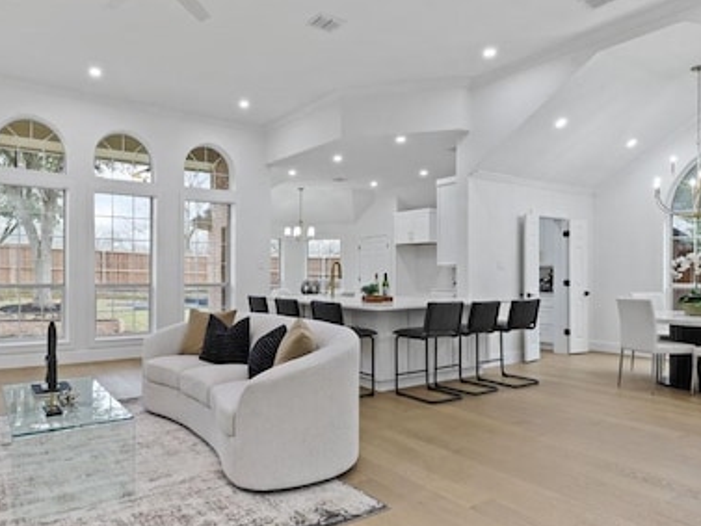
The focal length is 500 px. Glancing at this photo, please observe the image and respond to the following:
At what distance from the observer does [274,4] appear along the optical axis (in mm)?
4383

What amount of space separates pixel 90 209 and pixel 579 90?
19.7ft

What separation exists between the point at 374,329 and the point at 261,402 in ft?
9.10

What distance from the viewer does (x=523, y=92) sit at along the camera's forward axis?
6.25 meters

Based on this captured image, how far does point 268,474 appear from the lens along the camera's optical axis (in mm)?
2656

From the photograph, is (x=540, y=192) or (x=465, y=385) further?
(x=540, y=192)

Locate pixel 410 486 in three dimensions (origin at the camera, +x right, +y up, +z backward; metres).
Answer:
(0.31, -1.28, -2.96)

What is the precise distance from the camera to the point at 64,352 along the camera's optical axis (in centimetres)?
586

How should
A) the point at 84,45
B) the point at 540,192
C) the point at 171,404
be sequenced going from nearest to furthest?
the point at 171,404 < the point at 84,45 < the point at 540,192

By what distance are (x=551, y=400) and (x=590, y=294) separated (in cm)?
398

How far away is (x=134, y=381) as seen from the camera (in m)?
5.08

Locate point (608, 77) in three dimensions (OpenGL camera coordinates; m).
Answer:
(2.76, 2.05, -6.26)

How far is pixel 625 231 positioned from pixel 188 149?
668cm

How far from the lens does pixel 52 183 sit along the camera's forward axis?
5.85 metres

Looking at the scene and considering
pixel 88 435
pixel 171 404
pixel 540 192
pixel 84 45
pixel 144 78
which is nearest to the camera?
pixel 88 435

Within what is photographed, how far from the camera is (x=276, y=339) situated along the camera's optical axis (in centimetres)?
339

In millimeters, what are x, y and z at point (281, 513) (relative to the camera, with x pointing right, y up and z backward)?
(-356, -1256, -2467)

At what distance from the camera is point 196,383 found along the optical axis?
3.36 m

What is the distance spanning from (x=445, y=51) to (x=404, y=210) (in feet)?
16.9

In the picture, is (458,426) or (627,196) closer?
(458,426)

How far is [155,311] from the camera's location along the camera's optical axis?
22.3ft

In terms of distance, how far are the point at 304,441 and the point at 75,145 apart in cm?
529

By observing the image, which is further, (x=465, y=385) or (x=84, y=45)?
(x=465, y=385)
